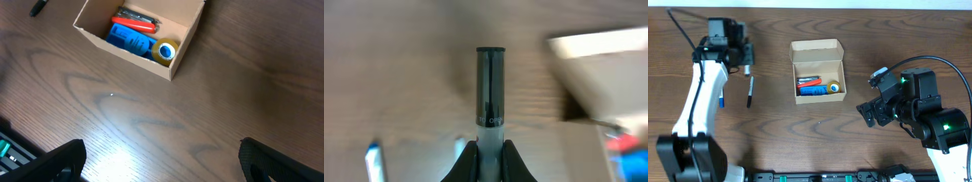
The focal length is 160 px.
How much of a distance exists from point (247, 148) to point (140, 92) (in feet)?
0.958

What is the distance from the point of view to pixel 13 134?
1.206 feet

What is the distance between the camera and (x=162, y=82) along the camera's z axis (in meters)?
0.362

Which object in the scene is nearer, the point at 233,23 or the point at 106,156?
the point at 106,156

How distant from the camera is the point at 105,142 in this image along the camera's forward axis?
35.2 centimetres

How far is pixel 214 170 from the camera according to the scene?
331 millimetres

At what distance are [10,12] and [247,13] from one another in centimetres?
57.8

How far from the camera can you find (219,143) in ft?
1.108

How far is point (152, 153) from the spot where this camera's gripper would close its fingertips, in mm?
268

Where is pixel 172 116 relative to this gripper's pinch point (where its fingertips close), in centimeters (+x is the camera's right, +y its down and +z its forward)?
(2.4, 2.1, 25.6)

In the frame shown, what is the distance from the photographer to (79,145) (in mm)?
90

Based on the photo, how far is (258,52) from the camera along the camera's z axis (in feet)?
1.175

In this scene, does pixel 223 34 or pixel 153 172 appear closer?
pixel 153 172

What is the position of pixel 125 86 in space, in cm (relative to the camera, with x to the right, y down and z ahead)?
(-7.8, -0.8, 36.6)

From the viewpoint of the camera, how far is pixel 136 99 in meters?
0.361

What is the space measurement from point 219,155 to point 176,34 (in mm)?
277

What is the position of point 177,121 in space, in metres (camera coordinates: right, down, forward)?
(0.037, 0.067, 0.349)

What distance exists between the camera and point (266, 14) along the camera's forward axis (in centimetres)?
36.9

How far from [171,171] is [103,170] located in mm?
142

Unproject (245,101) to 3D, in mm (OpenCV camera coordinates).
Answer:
(180, 22, 346)

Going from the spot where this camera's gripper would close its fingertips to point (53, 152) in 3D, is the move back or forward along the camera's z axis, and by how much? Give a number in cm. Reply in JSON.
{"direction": "back", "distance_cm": 2.2}

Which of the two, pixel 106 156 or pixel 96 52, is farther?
pixel 96 52

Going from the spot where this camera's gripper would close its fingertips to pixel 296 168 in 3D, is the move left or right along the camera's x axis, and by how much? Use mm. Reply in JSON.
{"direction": "right", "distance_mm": 52}

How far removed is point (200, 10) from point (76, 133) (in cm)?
35.1

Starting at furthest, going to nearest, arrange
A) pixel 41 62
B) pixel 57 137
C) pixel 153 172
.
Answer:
pixel 41 62
pixel 57 137
pixel 153 172

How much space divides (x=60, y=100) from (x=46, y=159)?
35.4 cm

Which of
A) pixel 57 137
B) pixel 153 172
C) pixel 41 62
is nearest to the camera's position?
pixel 153 172
